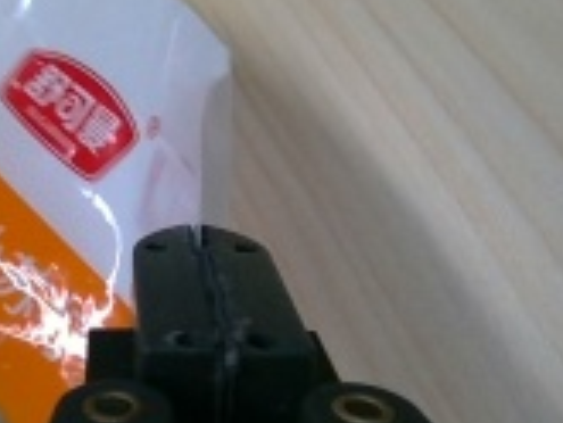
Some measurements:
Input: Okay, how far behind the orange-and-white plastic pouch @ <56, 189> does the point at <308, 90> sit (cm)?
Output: 3.0
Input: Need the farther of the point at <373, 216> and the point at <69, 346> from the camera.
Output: point at <373, 216>
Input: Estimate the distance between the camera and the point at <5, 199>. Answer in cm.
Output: 17.2
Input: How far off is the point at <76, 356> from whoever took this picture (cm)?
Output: 15.9
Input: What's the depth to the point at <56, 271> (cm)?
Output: 16.6
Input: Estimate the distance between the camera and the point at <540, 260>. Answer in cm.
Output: 17.6
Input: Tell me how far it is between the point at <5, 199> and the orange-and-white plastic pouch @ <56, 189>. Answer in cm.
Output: 1.3
